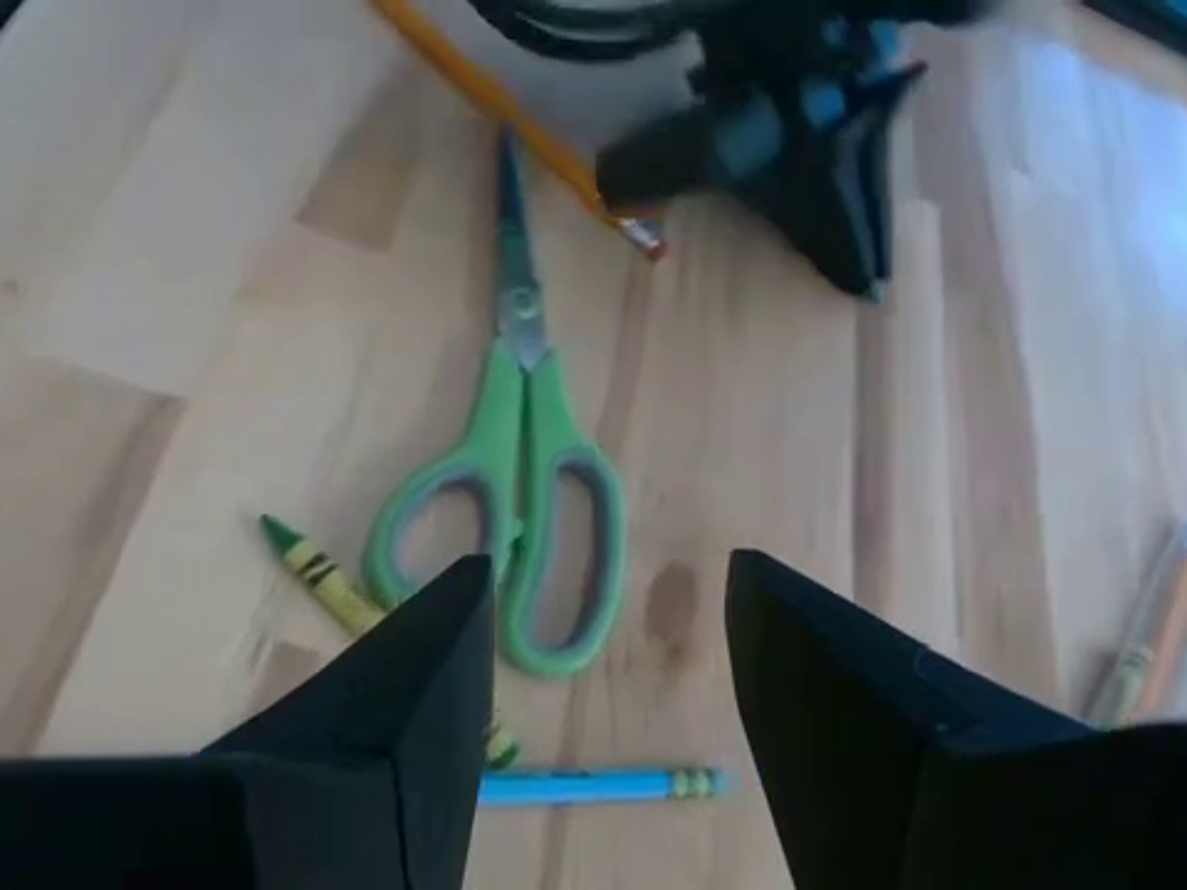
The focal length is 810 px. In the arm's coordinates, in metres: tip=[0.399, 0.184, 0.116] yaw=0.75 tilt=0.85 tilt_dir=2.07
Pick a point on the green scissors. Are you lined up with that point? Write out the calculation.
Green scissors: at (518, 483)
Going straight down, the gripper lands at: (451, 707)
Gap right in the picture ≈ 0.016 m
Gap up in the picture ≈ 0.064 m
Picture right, in the arm's axes = (cos(yaw), sin(yaw)) = (cos(0.75), sin(0.75)) = (0.732, 0.682)
Picture up, in the arm's axes = (-sin(yaw), cos(yaw)) = (-0.682, 0.732)
Move = gap right · picture right + gap up · picture up = 0.016 · (0.732, 0.682) + 0.064 · (-0.682, 0.732) = (-0.032, 0.058) m
New position = tip + move = (0.399, 0.184) + (-0.032, 0.058) = (0.367, 0.242) m
Length of the move = √((-0.032)² + 0.058²) = 0.066 m
Lined up (within 0.02 m)? 0.066 ≥ 0.02, so no
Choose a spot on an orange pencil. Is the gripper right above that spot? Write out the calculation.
Orange pencil: at (515, 124)
Going straight down, the gripper lands at: (451, 707)
Gap right in the picture ≈ 0.012 m
Gap up in the picture ≈ 0.207 m
Picture right, in the arm's axes = (cos(yaw), sin(yaw)) = (cos(0.75), sin(0.75)) = (0.732, 0.682)
Picture up, in the arm's axes = (-sin(yaw), cos(yaw)) = (-0.682, 0.732)
Move = gap right · picture right + gap up · picture up = 0.012 · (0.732, 0.682) + 0.207 · (-0.682, 0.732) = (-0.132, 0.160) m
New position = tip + move = (0.399, 0.184) + (-0.132, 0.160) = (0.267, 0.344) m
Length of the move = √((-0.132)² + 0.160²) = 0.207 m
Lined up (within 0.02 m)? 0.207 ≥ 0.02, so no
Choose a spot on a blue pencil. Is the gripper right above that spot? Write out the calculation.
Blue pencil: at (589, 789)
Going straight down, the gripper lands at: (451, 707)
Gap right in the picture ≈ 0.038 m
Gap up in the picture ≈ -0.019 m
Picture right, in the arm's axes = (cos(yaw), sin(yaw)) = (cos(0.75), sin(0.75)) = (0.732, 0.682)
Picture up, in the arm's axes = (-sin(yaw), cos(yaw)) = (-0.682, 0.732)
Move = gap right · picture right + gap up · picture up = 0.038 · (0.732, 0.682) + (-0.019) · (-0.682, 0.732) = (0.041, 0.012) m
New position = tip + move = (0.399, 0.184) + (0.041, 0.012) = (0.440, 0.196) m
Length of the move = √(0.041² + 0.012²) = 0.043 m
Lined up (within 0.02 m)? 0.043 ≥ 0.02, so no
